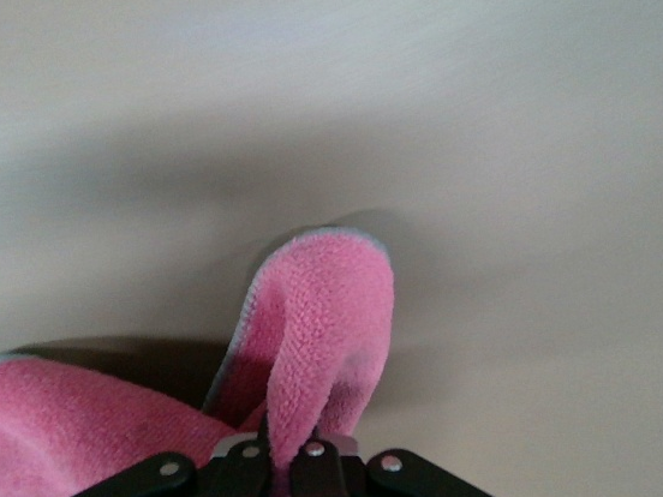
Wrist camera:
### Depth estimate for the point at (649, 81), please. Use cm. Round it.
about 15 cm

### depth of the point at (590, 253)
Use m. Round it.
about 0.17 m

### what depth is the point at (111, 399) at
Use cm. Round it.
about 15 cm

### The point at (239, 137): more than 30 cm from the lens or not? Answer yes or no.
no

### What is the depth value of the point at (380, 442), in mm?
about 186 mm

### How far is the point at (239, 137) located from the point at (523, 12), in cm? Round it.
about 10 cm

